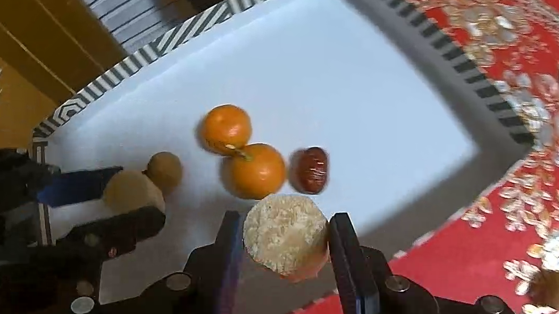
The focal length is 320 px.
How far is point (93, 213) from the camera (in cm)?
22.6
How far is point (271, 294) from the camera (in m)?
0.174
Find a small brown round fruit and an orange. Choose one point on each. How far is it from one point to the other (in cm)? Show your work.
Small brown round fruit: pixel (163, 169), depth ≈ 20.3 cm
Orange: pixel (225, 129), depth ≈ 20.2 cm
Gap across the image ≈ 5.0 cm
Depth gap = 20.3 − 20.2 = 0.1 cm
Total distance = √(gap across the image² + depth gap²) = √(5.0² + 0.1²) = 5.0 cm
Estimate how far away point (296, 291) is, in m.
0.172
